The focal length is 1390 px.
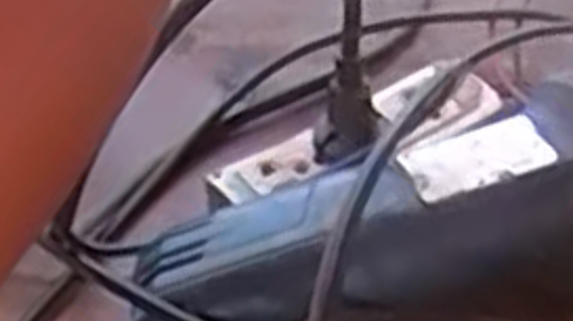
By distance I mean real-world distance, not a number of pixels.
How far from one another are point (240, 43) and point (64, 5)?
1.369 feet

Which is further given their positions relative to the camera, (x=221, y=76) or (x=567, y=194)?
(x=221, y=76)

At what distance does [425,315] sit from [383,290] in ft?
0.069

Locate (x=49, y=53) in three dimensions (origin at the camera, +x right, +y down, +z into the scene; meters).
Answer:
(-0.049, -0.022, 0.293)

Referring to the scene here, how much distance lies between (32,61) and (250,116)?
36.9cm

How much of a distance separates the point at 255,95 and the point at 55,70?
0.382 meters

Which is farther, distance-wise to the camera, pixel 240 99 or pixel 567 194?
pixel 240 99

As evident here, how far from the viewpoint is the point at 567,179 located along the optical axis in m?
0.533

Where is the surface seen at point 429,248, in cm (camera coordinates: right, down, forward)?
(5.5, 3.4, 53.4)

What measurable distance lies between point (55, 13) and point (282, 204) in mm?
264

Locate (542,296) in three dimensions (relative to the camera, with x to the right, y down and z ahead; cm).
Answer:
(10.2, 5.5, 55.4)

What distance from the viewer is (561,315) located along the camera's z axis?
1.827 feet

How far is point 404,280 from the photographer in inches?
21.08

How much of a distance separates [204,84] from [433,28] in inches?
4.61

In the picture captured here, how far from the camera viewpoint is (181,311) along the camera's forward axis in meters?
0.509

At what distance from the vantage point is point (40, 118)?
28.8cm

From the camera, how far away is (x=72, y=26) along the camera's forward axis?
0.970ft

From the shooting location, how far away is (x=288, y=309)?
0.510 metres

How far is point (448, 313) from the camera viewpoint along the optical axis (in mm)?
544

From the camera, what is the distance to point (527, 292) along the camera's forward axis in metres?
0.552
